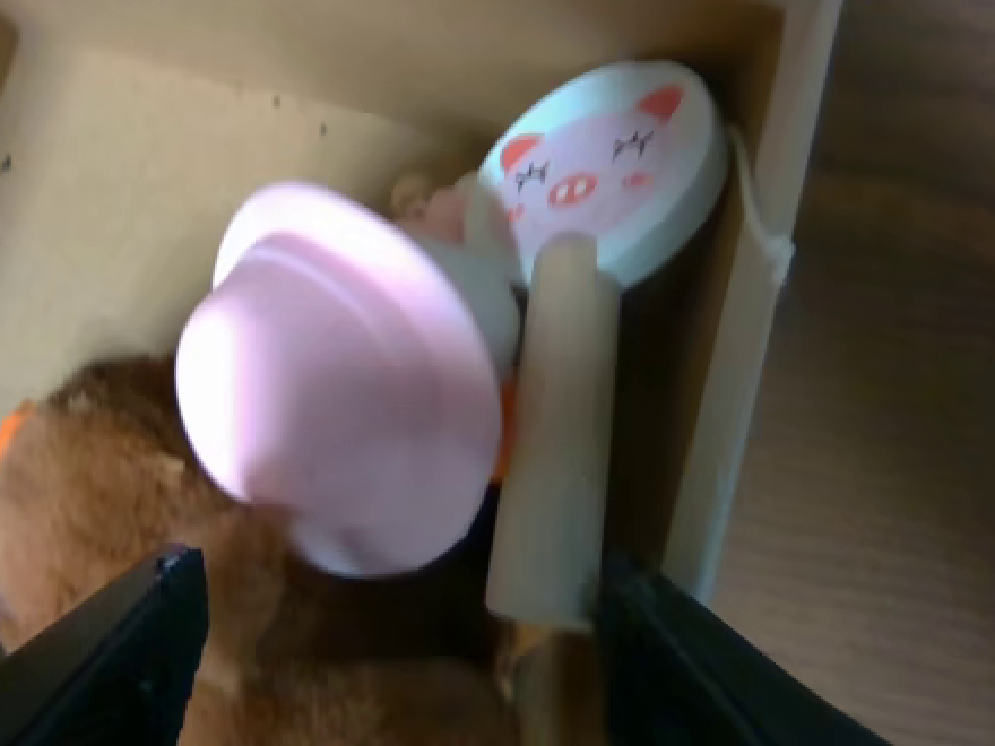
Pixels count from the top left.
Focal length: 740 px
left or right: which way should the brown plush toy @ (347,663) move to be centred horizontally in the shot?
right
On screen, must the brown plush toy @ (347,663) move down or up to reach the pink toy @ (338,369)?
up
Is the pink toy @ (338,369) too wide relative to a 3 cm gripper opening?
yes
